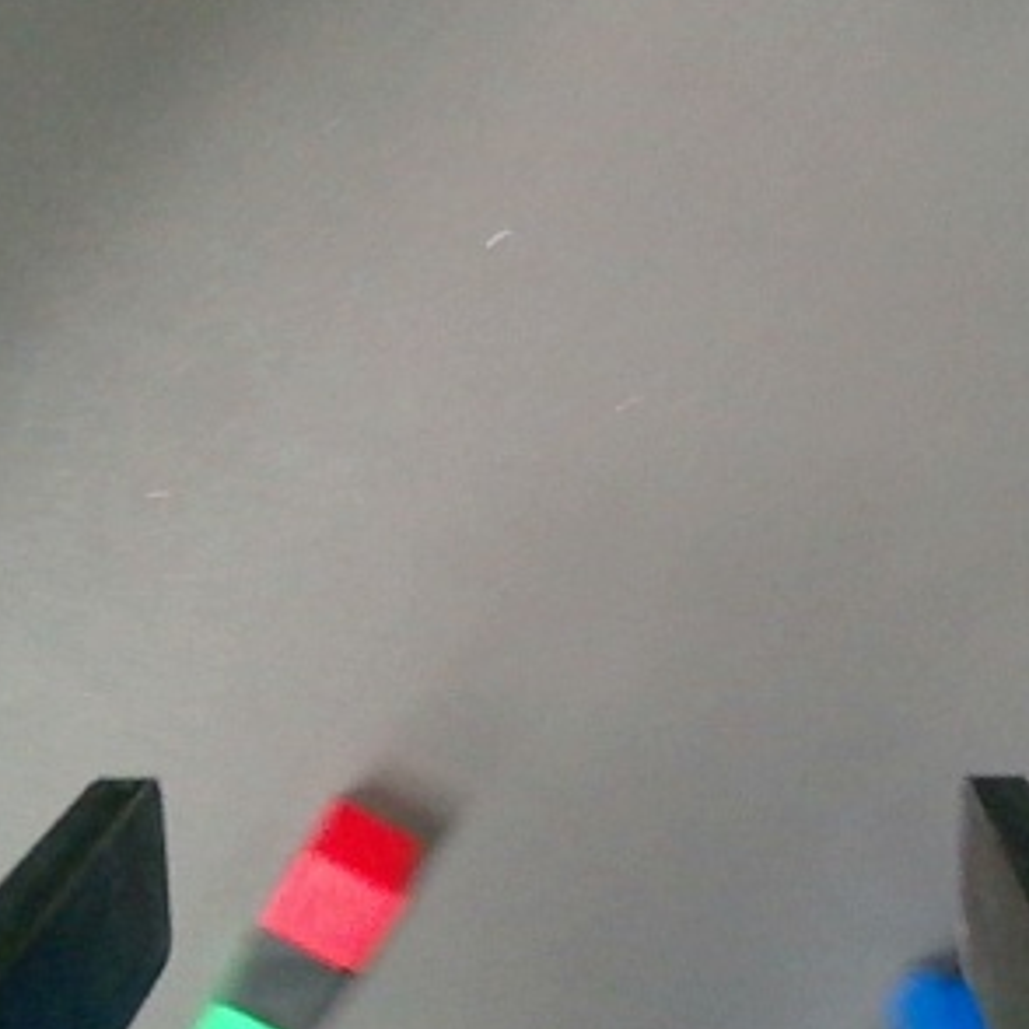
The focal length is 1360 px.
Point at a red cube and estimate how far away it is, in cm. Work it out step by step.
Position in the image: (341, 901)
Endpoints: (297, 858), (398, 915)
Size in pixels = √((398 − 297)² + (915 − 858)²) = 116 px
Physical size ≈ 4.0 cm
Depth = focal length × physical size ÷ size in pixels = 1360 × 4.0 ÷ 116 = 46.9 cm
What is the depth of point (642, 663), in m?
0.475
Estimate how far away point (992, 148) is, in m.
0.435
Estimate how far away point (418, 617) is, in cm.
47.1
